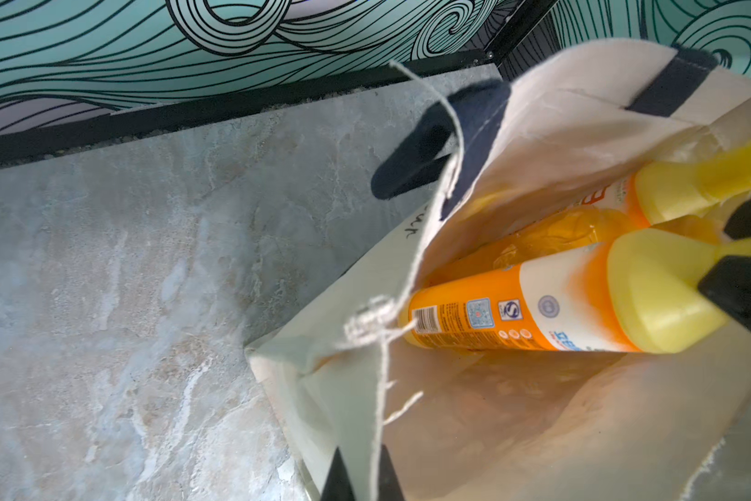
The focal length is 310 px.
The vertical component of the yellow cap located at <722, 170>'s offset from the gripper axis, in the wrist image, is 5.9 centimetres up.
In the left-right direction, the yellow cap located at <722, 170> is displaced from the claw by 22.9 centimetres right.
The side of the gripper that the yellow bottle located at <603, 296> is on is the right.
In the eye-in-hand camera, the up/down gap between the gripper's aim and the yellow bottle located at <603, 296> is 1.3 centimetres up.
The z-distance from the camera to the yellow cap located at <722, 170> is 19.3 centimetres.
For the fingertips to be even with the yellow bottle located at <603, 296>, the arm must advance 7.1 centimetres.
